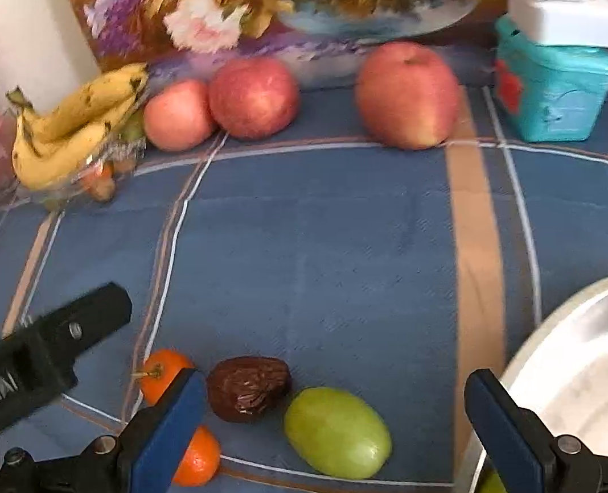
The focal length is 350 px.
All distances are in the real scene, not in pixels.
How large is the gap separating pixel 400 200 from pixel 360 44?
160 mm

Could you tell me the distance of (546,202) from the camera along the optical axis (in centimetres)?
18.3

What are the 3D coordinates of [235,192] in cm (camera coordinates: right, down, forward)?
(-5.1, -4.1, 25.6)

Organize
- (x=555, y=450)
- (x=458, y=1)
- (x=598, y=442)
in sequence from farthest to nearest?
(x=458, y=1), (x=598, y=442), (x=555, y=450)

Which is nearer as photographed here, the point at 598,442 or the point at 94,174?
the point at 598,442

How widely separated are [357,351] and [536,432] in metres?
0.11

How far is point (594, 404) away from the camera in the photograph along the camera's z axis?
0.395 feet

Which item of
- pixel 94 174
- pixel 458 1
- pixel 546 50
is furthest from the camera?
pixel 94 174

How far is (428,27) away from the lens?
0.783ft

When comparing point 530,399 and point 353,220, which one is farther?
point 353,220

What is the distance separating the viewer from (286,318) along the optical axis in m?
0.19

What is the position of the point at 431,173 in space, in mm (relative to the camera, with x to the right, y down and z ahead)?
(84, -50, 218)

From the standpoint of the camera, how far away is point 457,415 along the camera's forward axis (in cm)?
14.3

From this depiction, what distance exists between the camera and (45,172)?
11.09 inches

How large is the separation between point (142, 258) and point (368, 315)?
17.7 centimetres

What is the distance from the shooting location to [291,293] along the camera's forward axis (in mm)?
200

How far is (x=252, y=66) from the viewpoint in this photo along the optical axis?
0.835 feet

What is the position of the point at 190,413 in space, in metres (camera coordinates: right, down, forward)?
(-0.035, 0.050, 0.094)

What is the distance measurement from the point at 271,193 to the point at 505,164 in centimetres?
16.6

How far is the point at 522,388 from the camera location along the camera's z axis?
0.12m

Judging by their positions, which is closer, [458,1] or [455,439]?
[455,439]

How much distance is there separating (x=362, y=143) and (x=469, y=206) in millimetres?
95

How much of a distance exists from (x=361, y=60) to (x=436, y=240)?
0.618 ft
